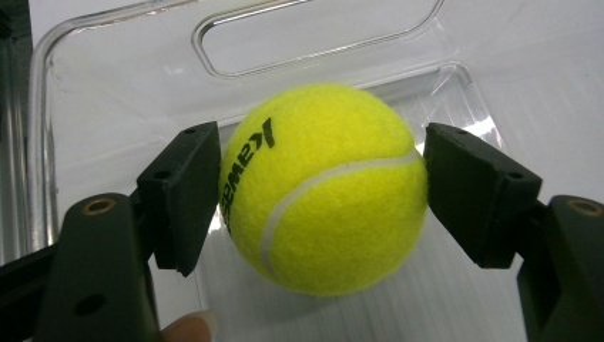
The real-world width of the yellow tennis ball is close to 0.055 m.
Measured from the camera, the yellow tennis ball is 0.066 m away.
